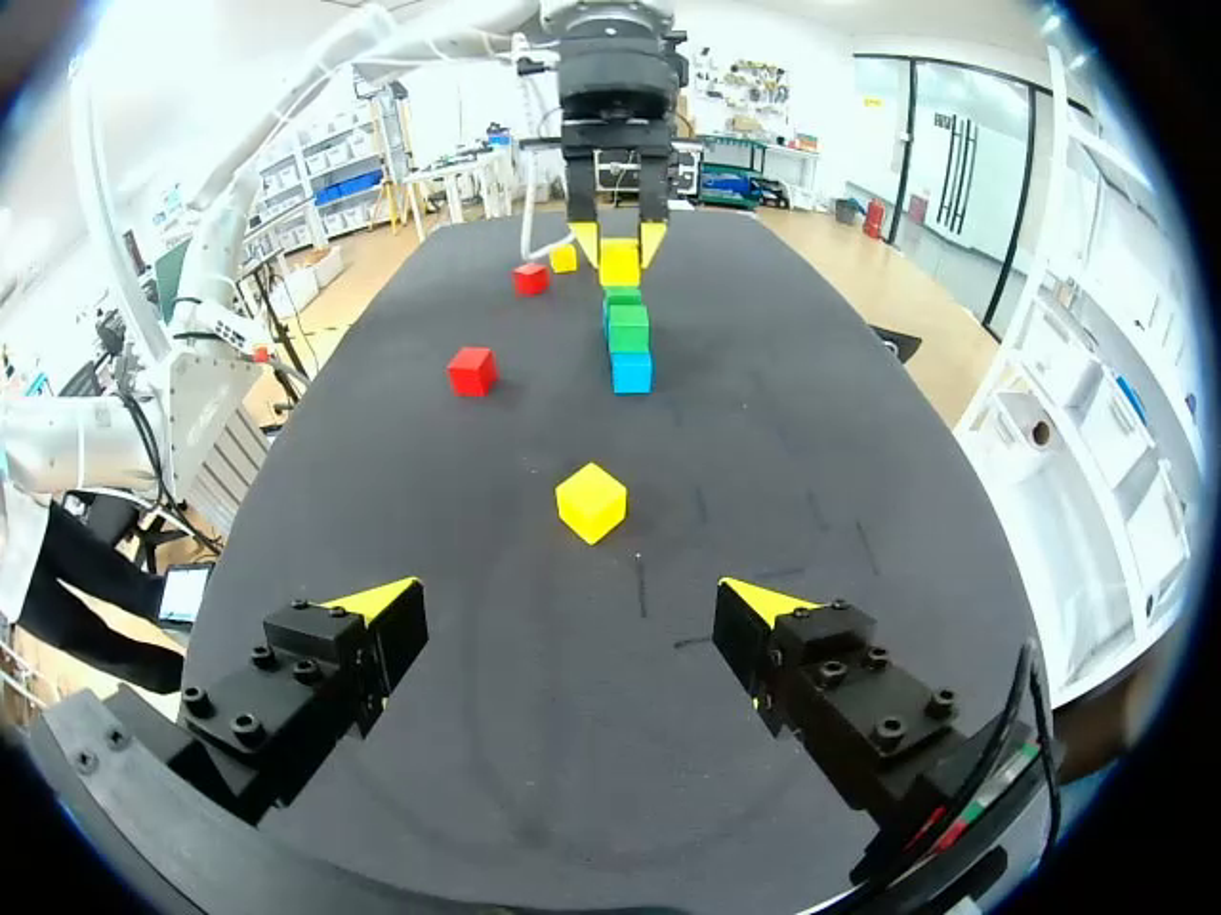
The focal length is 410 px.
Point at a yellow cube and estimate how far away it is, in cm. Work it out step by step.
Location: (592, 500)
Opposite edges: (568, 478), (616, 526)
Span in the image = √((616 − 568)² + (526 − 478)²) = 68 px
Actual span ≈ 4.0 cm
Depth = focal length × actual span / span in the image = 410 × 4.0 / 68 = 24.1 cm
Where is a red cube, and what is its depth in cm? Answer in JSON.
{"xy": [472, 370], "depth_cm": 32.0}
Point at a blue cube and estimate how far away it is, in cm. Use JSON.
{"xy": [630, 366], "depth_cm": 31.5}
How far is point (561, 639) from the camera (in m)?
0.199
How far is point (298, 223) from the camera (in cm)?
327.0
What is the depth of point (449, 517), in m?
0.257
